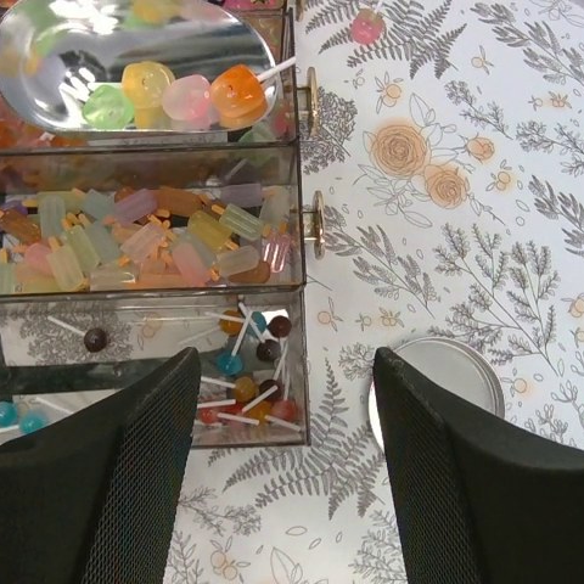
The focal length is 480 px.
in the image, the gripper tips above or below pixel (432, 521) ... above
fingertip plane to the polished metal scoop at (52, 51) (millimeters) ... 127
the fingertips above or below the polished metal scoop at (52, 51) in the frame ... below
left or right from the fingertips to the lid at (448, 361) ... right
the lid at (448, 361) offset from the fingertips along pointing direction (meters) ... 0.085
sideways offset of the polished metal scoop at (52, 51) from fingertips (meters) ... 0.100 to the left
